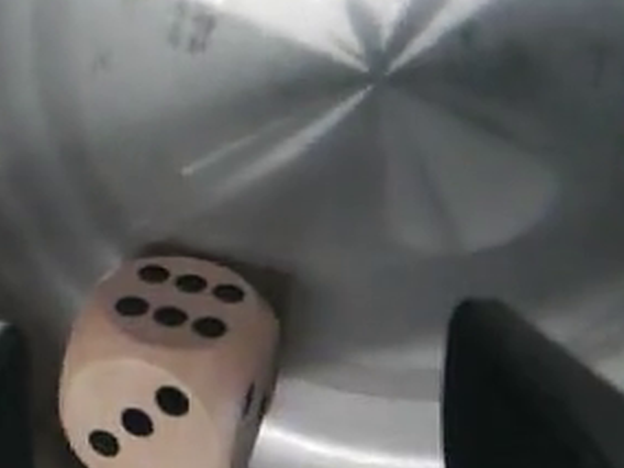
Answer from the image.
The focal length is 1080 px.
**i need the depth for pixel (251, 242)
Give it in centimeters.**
Its depth is about 18.3 cm.

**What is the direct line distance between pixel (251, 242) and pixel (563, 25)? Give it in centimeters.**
Approximately 6.1 cm.

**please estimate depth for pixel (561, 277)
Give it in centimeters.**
Looks like 17.5 cm.

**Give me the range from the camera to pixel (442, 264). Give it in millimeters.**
I'd say 178 mm.

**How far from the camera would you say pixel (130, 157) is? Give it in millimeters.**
Its depth is about 181 mm.

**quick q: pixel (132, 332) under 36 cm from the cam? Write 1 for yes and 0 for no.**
1

